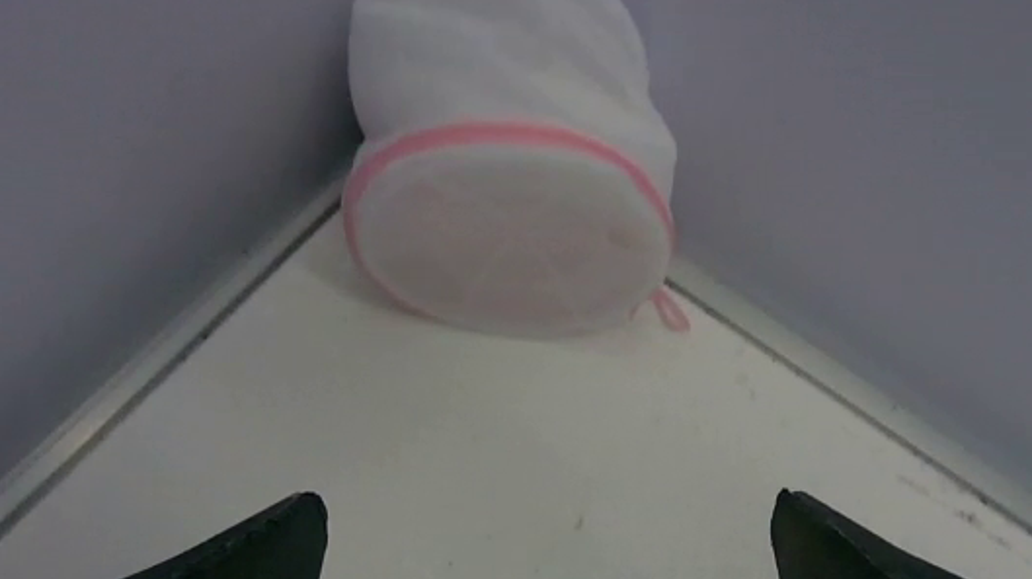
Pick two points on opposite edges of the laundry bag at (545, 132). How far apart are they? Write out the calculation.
True size ≈ 14.6 cm
Endpoints: (365, 143), (665, 126)
Size in pixels = √((665 - 365)² + (143 - 126)²) = 300 px
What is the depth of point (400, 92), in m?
0.35
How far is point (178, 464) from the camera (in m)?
0.36
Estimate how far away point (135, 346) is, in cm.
38.9
